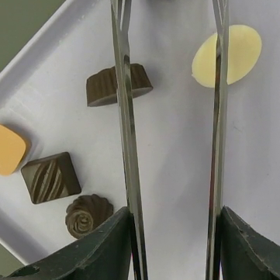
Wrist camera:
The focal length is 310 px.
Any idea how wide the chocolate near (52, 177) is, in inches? The chocolate near (52, 177): about 1.1 in.
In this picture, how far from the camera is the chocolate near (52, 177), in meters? Around 0.173 m.
